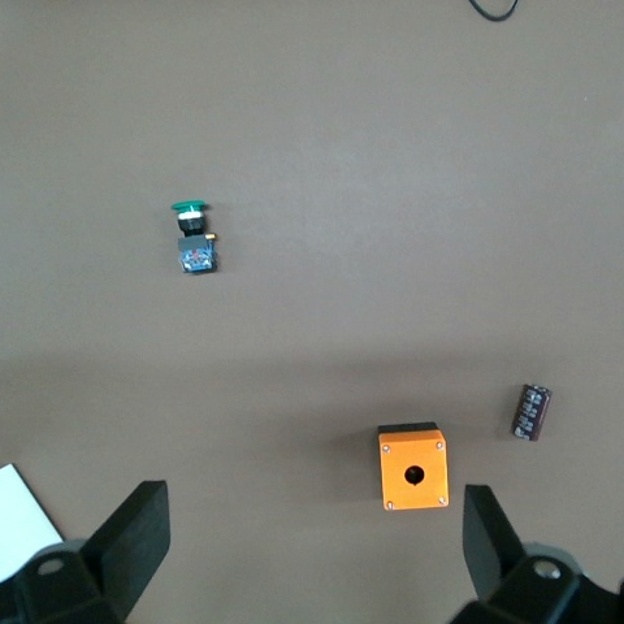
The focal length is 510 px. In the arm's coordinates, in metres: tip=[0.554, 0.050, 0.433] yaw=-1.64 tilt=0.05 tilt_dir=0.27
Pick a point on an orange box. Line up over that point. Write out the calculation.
Orange box: pixel (412, 468)
Spot straight below the gripper: (348, 339)
Offset right in the image: about 0.071 m
Offset up in the image: about -0.141 m
Image right, in the arm's axes = (cos(yaw), sin(yaw)) = (cos(-1.64), sin(-1.64)) = (-0.069, -0.998)
Image up, in the arm's axes = (-sin(yaw), cos(yaw)) = (0.998, -0.069)
Move = offset right * image right + offset up * image up = 0.071 * (-0.069, -0.998) + (-0.141) * (0.998, -0.069) = (-0.146, -0.061) m
Target = tip + move = (0.554, 0.050) + (-0.146, -0.061) = (0.408, -0.011) m
Distance to move = sqrt((-0.146)^2 + (-0.061)^2) = 0.158 m
Lined up before the move (within 0.02 m)? 0.158 >= 0.02, so no
